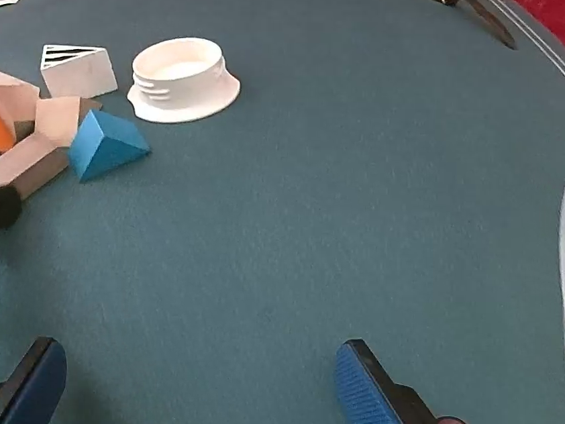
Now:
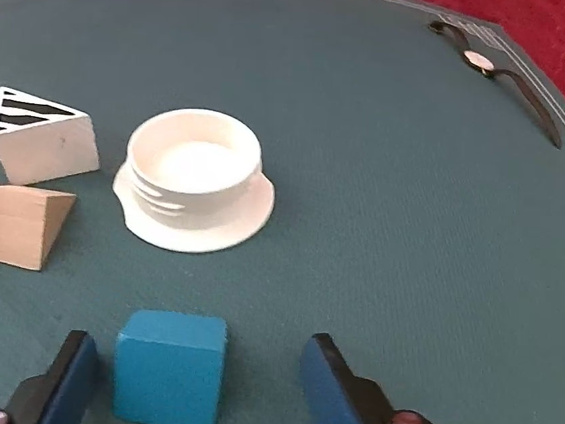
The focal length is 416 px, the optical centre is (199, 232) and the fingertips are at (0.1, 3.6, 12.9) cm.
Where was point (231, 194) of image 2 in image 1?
[206, 81]
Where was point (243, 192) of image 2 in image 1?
[216, 81]
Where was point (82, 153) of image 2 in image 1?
[104, 78]
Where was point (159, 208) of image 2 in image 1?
[155, 95]
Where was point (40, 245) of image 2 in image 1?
[76, 129]
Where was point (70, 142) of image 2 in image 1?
[95, 70]
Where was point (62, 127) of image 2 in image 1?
[89, 59]
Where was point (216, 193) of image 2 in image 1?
[193, 77]
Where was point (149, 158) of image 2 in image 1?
[149, 72]
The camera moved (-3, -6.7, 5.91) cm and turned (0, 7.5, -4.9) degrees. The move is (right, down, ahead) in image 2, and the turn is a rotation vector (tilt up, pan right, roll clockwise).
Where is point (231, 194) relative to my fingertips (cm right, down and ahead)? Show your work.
Match in image 1: (206, 81)
Lens distortion: too large to triangulate
Depth by eye ≈ 14.5 cm
Right of the camera = (x - centre x) * depth / focal length = (231 - 199) * 14.5 / 416 = 1.1 cm
Down from the camera = (y - centre y) * depth / focal length = (194 - 232) * 14.5 / 416 = -1.3 cm
Offset = (right, down, depth) - fingertips = (1.1, -1.3, 14.5) - (0.1, 3.6, 12.9) = (1.0, -4.9, 1.6) cm
Between the fingers? no
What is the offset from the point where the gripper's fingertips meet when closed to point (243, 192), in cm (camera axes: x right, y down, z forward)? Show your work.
Match in image 1: (216, 81)
Lens distortion: too large to triangulate
Depth by eye ≈ 15.0 cm
Right of the camera = (x - centre x) * depth / focal length = (243 - 199) * 15.0 / 416 = 1.6 cm
Down from the camera = (y - centre y) * depth / focal length = (192 - 232) * 15.0 / 416 = -1.4 cm
Offset = (right, down, depth) - fingertips = (1.6, -1.4, 15.0) - (0.1, 3.6, 12.9) = (1.5, -5.0, 2.1) cm
Between the fingers? no
